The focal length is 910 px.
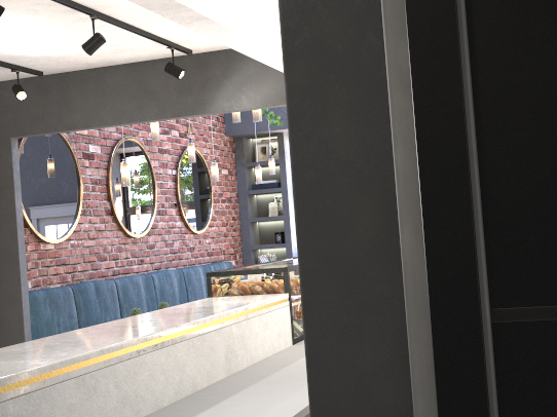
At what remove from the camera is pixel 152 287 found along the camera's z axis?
417 inches

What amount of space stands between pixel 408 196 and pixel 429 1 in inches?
8.4

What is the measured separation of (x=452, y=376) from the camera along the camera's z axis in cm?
98

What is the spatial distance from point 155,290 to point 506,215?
9.87m

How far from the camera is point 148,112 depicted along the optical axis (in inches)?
296

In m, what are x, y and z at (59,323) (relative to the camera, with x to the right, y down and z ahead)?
(-2.07, 1.08, 8.61)

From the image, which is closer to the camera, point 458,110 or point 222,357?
point 458,110

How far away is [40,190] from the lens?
8814mm

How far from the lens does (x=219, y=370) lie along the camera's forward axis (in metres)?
4.19

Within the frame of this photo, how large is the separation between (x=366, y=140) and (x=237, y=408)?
8.49ft

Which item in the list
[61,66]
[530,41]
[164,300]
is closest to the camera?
[530,41]

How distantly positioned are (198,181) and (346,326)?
11554mm

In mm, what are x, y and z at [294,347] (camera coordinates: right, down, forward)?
(90, 785, 5135)

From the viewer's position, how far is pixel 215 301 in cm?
506

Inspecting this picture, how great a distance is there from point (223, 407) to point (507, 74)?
2736 mm

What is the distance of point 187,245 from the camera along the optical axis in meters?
12.1

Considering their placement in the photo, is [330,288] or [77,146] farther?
[77,146]

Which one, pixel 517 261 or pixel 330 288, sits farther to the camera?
pixel 330 288

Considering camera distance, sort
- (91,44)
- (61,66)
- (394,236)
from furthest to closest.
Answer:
(61,66) → (91,44) → (394,236)

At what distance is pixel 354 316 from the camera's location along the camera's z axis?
1047 millimetres

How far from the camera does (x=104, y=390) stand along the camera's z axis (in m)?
3.19

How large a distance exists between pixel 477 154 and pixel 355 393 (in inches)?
12.0

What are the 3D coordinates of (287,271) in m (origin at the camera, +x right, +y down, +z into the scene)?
(0.05, 0.36, 5.26)
